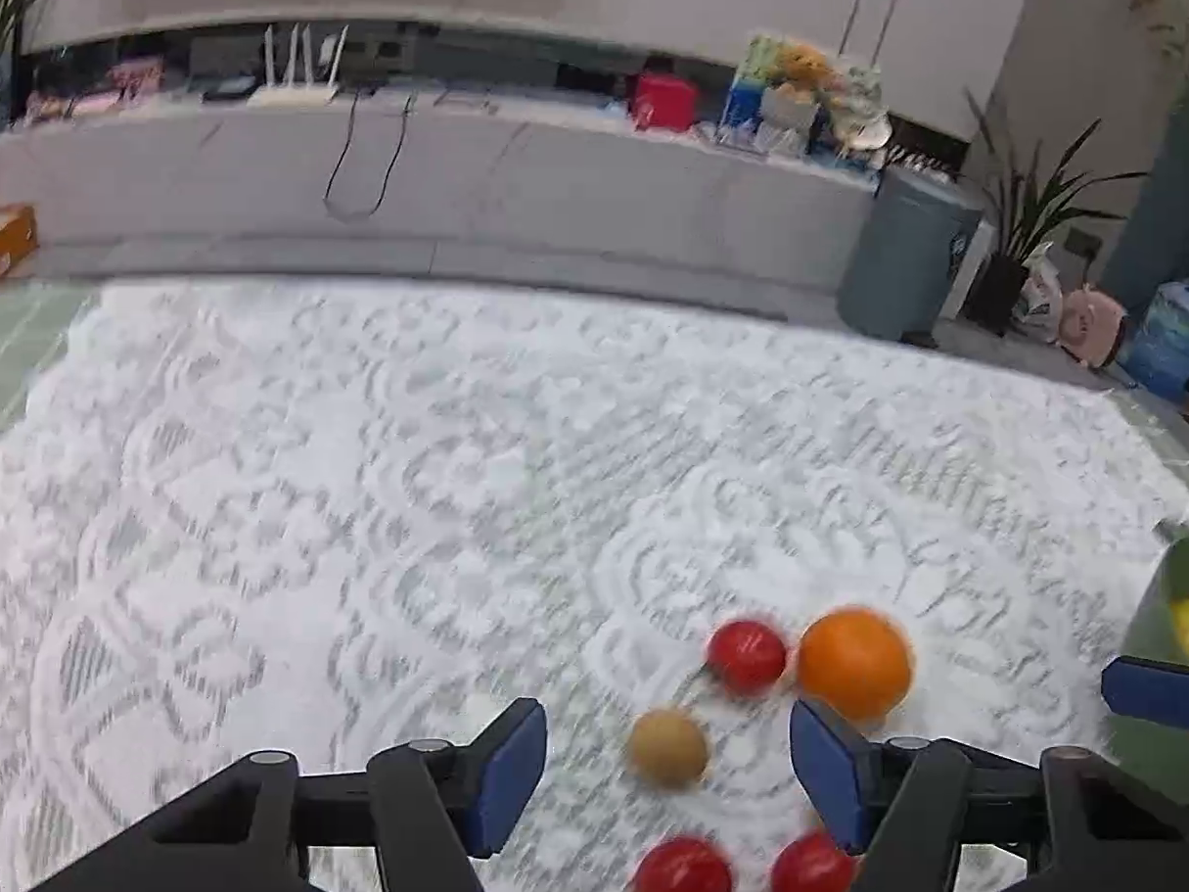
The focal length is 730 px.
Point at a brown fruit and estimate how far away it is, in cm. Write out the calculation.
Pixel: (664, 748)
Edges: (629, 733), (707, 764)
Size in pixels = sqrt((707 - 629)^2 + (764 - 733)^2) = 84 px
Physical size: about 2.9 cm
Distance from the camera = focal length * physical size / size in pixels = 730 * 2.9 / 84 = 25.2 cm
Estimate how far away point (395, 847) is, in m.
0.073
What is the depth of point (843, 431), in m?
0.458
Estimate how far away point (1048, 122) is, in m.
1.742
